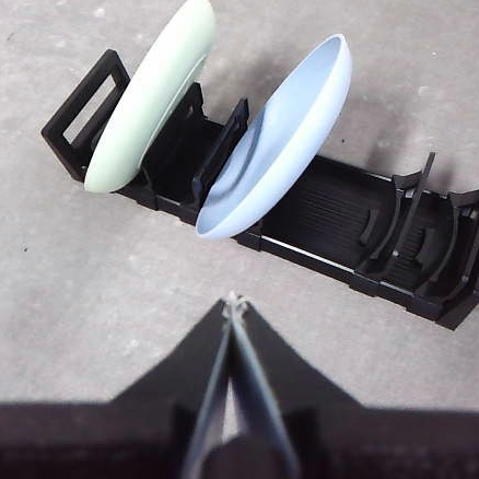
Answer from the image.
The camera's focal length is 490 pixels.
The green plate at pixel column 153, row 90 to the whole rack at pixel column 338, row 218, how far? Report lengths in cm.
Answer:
21.7 cm
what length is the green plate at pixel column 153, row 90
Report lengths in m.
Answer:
0.171 m
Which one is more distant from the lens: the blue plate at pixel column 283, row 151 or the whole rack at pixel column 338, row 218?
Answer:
the whole rack
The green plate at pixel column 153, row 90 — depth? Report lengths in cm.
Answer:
33.4 cm
